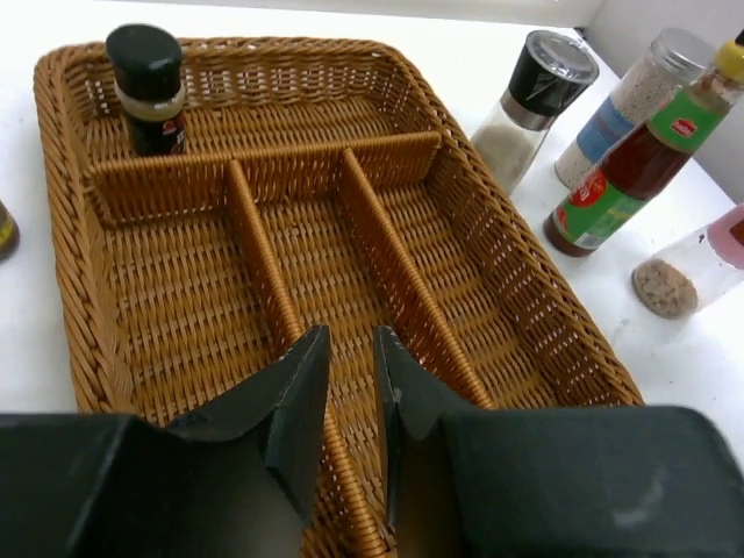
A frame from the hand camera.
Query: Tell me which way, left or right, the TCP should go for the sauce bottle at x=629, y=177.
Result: right
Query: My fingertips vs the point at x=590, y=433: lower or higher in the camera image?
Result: higher
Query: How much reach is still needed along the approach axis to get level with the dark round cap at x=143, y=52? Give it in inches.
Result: 7.2
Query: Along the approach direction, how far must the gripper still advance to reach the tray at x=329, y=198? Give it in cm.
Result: 20.7
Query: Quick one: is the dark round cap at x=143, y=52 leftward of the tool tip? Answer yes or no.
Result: yes
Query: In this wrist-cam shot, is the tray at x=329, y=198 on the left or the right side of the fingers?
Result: left
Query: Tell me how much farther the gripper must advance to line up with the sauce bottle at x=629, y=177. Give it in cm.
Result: 20.1
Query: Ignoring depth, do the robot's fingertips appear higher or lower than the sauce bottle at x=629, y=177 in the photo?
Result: lower
